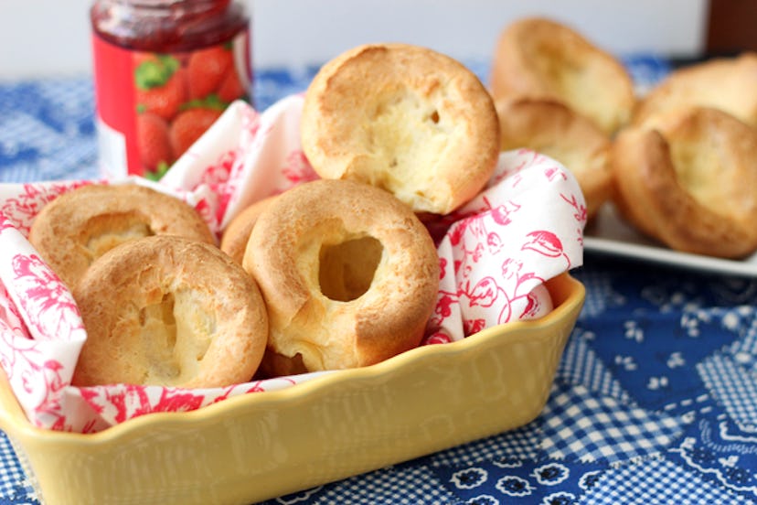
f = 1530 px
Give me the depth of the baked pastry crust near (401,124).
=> 0.579 m
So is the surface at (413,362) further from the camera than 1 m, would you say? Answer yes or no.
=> no
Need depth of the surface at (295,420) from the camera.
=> 0.503 m
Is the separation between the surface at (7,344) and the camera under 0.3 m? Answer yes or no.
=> no
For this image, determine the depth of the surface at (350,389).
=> 0.503 m
